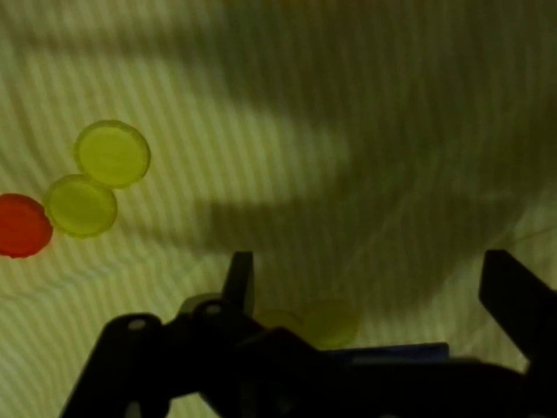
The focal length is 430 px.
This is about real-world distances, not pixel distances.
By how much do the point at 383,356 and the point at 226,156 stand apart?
0.461 ft

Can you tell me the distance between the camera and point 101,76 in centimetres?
19.5

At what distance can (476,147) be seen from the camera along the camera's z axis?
0.198 metres

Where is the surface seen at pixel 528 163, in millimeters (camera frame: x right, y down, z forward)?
(118, -21, 197)

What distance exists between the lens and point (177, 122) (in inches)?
7.97

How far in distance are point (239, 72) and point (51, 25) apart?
0.083 metres

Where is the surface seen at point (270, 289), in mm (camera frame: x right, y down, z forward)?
(-5, 45, 236)

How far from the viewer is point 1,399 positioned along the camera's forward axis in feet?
0.844

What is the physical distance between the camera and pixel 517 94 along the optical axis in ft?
0.614

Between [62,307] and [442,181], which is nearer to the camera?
[442,181]

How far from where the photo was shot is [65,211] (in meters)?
0.214

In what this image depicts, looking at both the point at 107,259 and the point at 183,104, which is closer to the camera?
the point at 183,104

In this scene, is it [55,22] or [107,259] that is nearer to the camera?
[55,22]

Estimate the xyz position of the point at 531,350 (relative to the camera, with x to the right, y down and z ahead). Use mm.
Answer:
(77, 43, 127)

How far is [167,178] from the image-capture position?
212 millimetres

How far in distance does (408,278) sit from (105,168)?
0.166 metres

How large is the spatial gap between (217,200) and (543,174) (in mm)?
157

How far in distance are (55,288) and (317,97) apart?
173 millimetres

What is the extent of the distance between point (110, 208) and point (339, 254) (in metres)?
0.120

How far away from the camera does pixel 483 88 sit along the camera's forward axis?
0.617ft

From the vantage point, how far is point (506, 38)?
7.13 inches
